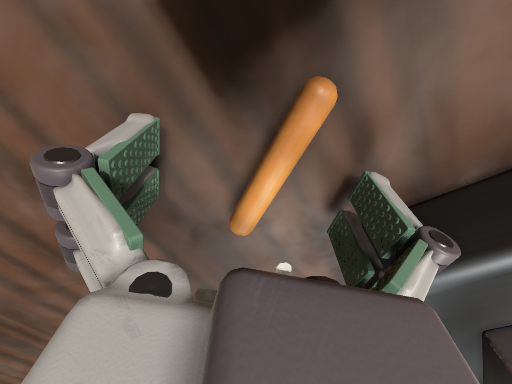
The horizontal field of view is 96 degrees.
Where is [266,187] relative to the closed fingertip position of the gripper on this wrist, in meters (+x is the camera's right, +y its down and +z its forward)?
(0.006, 0.003, -0.003)

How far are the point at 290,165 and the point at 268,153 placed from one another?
0.046 feet

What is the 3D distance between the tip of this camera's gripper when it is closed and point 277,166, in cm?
1.8

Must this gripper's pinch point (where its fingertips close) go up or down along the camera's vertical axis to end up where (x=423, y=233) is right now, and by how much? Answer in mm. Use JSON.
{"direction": "down", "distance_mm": 22}

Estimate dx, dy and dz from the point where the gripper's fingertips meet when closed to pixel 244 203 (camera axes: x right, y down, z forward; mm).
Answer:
(-8, 12, 8)

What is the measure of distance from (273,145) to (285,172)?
0.016 meters

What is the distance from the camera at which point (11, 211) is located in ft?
0.550

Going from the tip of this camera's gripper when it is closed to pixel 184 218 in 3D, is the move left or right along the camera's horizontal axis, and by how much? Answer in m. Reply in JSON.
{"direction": "left", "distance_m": 0.054}

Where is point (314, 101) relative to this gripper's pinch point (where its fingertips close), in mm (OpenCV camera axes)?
(27, -37, -30)

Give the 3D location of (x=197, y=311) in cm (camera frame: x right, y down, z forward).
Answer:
(-1.1, 2.3, 4.4)

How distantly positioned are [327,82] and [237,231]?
0.334 ft

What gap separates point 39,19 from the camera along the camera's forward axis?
0.103 m

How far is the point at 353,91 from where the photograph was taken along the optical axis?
0.120 metres

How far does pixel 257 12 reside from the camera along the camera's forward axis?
101 millimetres

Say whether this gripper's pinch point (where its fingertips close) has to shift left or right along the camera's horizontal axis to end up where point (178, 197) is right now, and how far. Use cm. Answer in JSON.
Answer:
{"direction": "left", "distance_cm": 5.5}

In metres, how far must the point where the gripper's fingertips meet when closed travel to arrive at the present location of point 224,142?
0.031

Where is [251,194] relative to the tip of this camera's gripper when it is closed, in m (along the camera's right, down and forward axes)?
(-0.003, 0.007, 0.003)

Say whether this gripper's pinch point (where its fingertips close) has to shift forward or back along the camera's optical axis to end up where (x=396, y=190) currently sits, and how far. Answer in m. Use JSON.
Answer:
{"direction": "forward", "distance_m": 0.019}

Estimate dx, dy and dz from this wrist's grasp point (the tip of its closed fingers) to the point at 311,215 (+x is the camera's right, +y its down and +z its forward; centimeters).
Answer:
(4.0, 2.2, 3.2)

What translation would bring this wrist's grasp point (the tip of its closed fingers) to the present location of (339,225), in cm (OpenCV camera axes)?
(5.1, 2.6, 0.6)
